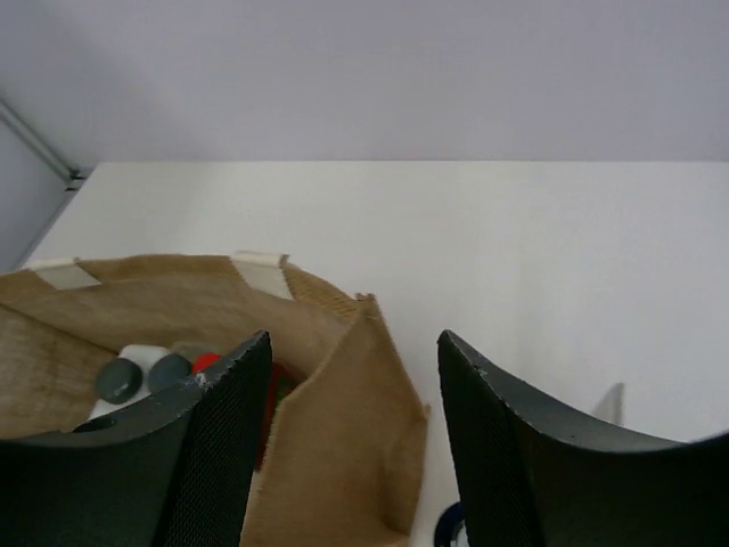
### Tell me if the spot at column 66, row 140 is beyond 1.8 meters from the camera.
no

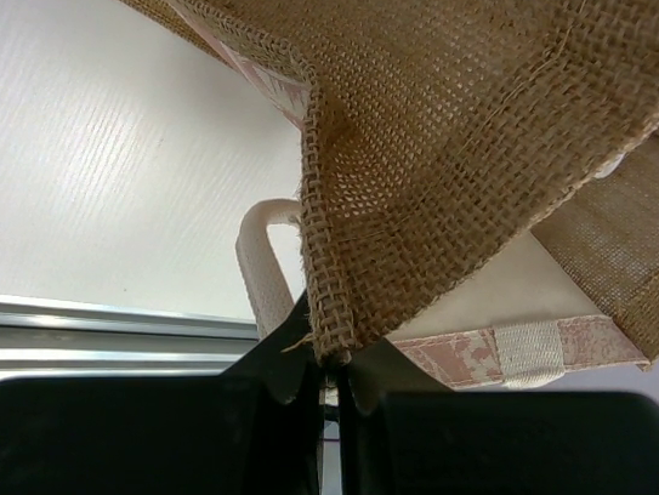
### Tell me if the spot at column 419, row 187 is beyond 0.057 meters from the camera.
yes

